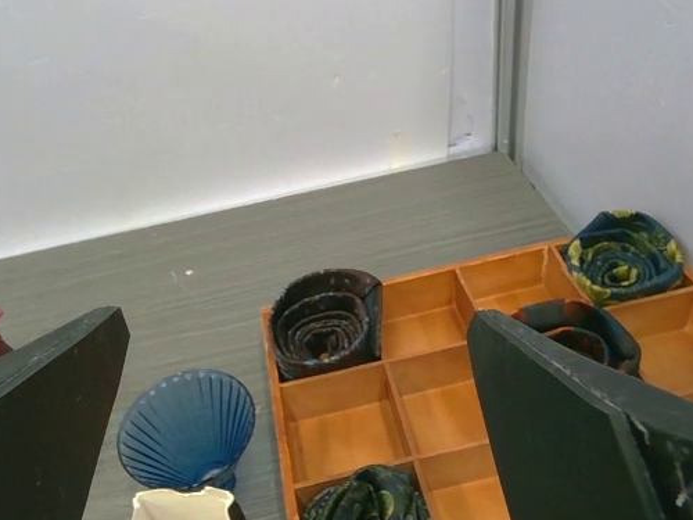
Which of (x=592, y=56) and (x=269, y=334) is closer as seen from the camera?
(x=269, y=334)

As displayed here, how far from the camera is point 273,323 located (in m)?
0.485

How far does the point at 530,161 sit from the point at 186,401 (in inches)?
19.87

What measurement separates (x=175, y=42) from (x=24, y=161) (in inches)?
9.09

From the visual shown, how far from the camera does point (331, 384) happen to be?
1.512 ft

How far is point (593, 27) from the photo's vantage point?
0.547 meters

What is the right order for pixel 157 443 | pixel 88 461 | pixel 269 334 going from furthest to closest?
pixel 269 334
pixel 157 443
pixel 88 461

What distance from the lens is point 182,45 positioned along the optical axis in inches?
24.75

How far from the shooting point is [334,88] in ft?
2.270

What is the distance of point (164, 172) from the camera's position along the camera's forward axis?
2.341 ft

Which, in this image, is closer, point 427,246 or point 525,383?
point 525,383

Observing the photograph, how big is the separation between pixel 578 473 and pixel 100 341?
0.099 meters

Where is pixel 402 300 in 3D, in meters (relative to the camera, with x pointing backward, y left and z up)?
(-0.538, -0.049, -0.036)

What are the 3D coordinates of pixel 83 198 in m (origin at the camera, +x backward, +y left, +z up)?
(-0.713, 0.322, 0.075)

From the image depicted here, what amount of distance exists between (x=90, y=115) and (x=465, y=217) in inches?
17.05

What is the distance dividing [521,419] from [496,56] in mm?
650

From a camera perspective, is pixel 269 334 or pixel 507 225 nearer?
pixel 269 334

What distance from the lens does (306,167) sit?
747 millimetres

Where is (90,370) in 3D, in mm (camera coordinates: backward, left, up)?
(-126, 55, -24)

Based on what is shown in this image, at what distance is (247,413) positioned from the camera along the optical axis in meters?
0.417

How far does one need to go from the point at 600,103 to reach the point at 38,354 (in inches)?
22.18

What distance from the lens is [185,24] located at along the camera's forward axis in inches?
24.32

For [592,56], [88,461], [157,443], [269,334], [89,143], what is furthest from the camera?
[89,143]
